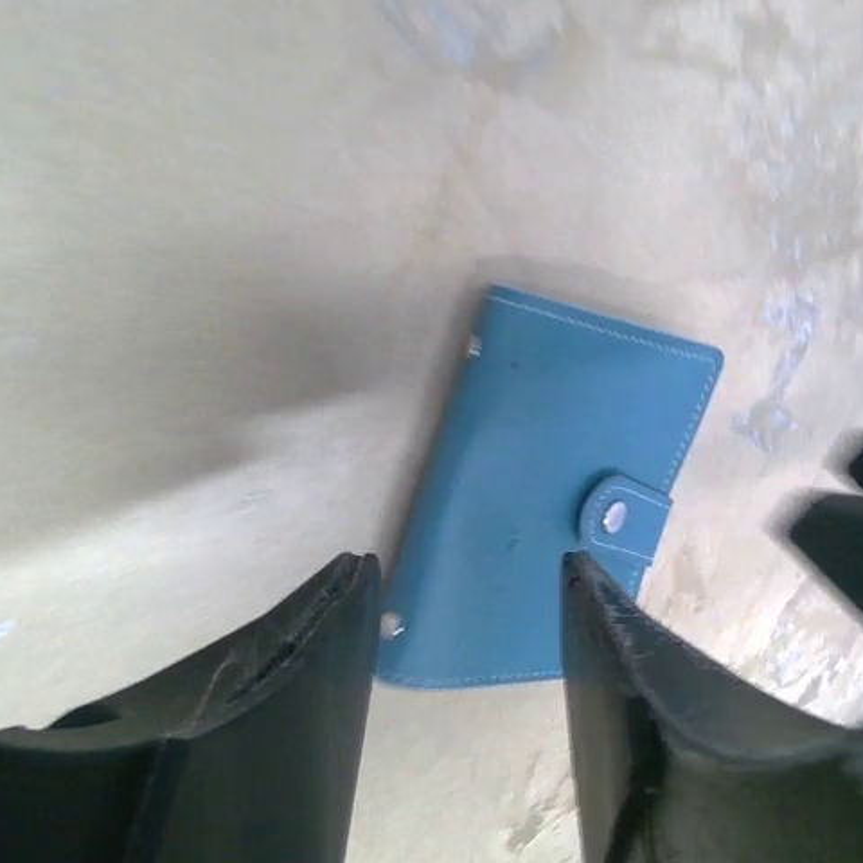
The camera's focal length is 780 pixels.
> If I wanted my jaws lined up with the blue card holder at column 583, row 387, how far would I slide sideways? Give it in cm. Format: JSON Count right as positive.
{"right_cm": 3}
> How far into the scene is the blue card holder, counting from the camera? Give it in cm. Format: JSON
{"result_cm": 20}
